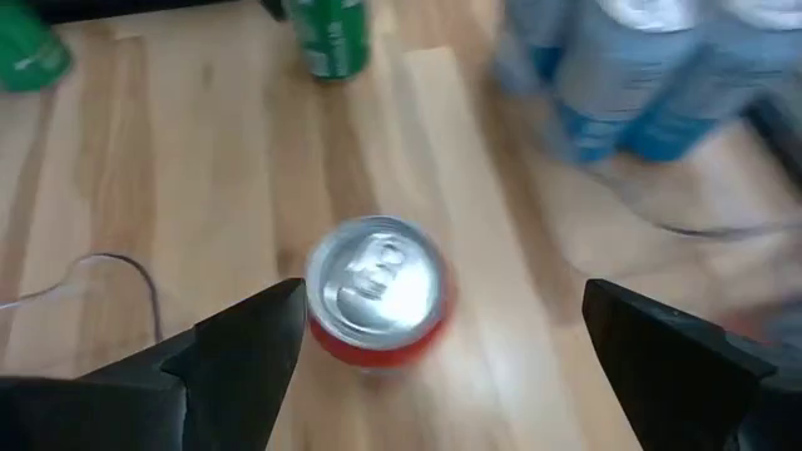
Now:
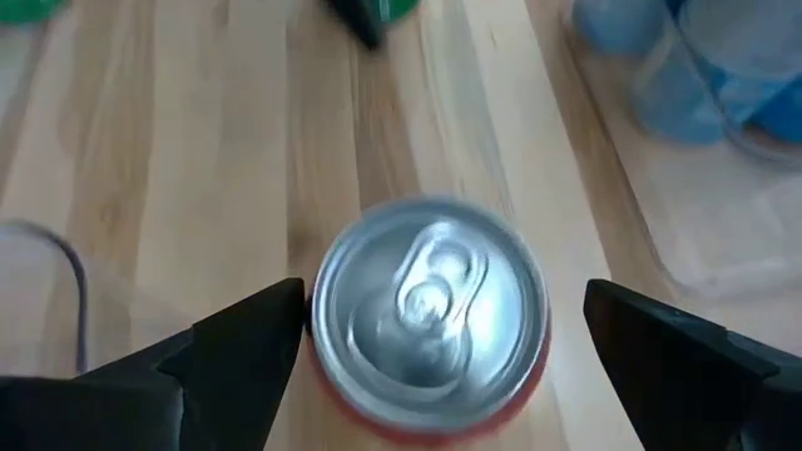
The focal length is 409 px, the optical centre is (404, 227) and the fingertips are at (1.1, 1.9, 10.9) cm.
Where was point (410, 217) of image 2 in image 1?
[361, 229]
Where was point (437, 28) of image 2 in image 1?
[385, 81]
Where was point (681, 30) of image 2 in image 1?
[555, 89]
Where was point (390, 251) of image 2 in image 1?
[347, 252]
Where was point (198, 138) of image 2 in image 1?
[194, 179]
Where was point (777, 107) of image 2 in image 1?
[636, 134]
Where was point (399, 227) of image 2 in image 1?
[354, 236]
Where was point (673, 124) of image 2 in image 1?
[564, 150]
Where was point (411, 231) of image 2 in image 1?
[360, 238]
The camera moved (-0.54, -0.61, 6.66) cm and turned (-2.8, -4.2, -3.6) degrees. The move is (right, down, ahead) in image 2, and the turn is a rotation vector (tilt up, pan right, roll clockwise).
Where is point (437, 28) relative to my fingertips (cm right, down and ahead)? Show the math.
Same point in image 1: (385, 81)
Lens distortion: small
Without the rotation = (385, 81) rotated by (2.8, 4.2, 3.6) degrees = (425, 58)
Parallax in y = 58 − 28 = 30 px
Pixels from centre = 58 − 227 = -169 px
Depth = (focal length × move down − pixels from centre × move ahead) ÷ parallax = (409 × (-0.61) − (-169) × 6.66) ÷ 30 = (-249.49 − (-1125.54)) ÷ 30 = 876.05 ÷ 30 = 29.2 cm
Right of the camera = (x − centre x) × depth ÷ focal length = (437 − 404) × 29.2 ÷ 409 = 2.4 cm
Down from the camera = (y − centre y) × depth ÷ focal length = (28 − 227) × 29.2 ÷ 409 = -14.2 cm
From the fingertips = (right, down, depth) − fingertips = (2.4, -14.2, 29.2) − (1.1, 1.9, 10.9) = (1.3, -16.1, 18.3) cm
Between the fingers? no
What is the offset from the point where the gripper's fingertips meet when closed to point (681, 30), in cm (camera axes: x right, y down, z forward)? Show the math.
Same point in image 1: (555, 89)
Lens distortion: small
Without the rotation = (555, 89) rotated by (2.8, 4.2, 3.6) degrees = (603, 73)
Parallax in x = 603 − 681 = -78 px
Pixels from centre = 603 − 404 = 199 px
Depth = (focal length × move right − pixels from centre × move ahead) ÷ parallax = (409 × (-0.54) − 199 × 6.66) ÷ (-78) = (-220.86 − 1325.34) ÷ (-78) = -1546.2 ÷ (-78) = 19.8 cm
Right of the camera ≈ 13.5 cm
Down from the camera ≈ -9.7 cm
From the fingertips = (right, down, depth) − fingertips = (13.5, -9.7, 19.8) − (1.1, 1.9, 10.9) = (12.4, -11.6, 8.9) cm
Between the fingers? no
